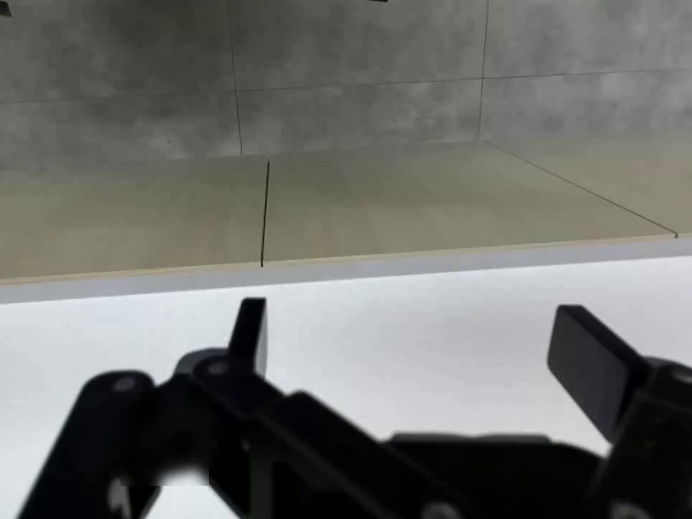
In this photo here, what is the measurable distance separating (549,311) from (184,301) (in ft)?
1.203

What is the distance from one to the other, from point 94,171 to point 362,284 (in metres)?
0.863

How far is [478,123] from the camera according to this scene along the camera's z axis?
136.9cm

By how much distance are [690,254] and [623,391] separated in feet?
1.687

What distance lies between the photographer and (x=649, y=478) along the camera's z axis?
8.0 centimetres

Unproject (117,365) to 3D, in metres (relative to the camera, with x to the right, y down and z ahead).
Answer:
(-0.231, 0.107, 0.519)

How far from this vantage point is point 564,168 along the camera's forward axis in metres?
0.967

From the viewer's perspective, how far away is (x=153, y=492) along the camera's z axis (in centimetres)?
11.2

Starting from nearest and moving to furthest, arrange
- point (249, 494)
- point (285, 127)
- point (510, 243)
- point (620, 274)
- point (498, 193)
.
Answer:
point (249, 494)
point (620, 274)
point (510, 243)
point (498, 193)
point (285, 127)

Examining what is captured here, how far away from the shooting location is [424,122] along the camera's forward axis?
4.435 ft

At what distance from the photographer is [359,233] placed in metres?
0.669

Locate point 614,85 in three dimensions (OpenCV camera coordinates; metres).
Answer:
(0.666, -0.434, 1.367)

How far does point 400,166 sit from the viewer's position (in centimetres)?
105.4

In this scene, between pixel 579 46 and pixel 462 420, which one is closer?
pixel 462 420

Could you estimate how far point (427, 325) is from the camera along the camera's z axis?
543 mm

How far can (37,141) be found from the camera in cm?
127.2

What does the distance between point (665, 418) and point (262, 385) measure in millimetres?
75

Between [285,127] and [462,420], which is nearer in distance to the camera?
[462,420]

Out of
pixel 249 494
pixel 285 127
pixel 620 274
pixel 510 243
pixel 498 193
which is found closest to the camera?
pixel 249 494

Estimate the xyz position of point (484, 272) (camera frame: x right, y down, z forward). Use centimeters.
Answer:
(13.6, 1.3, 53.1)

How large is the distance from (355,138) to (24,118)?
815 mm

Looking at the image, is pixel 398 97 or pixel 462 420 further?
pixel 398 97

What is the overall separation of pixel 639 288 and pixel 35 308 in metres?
0.597
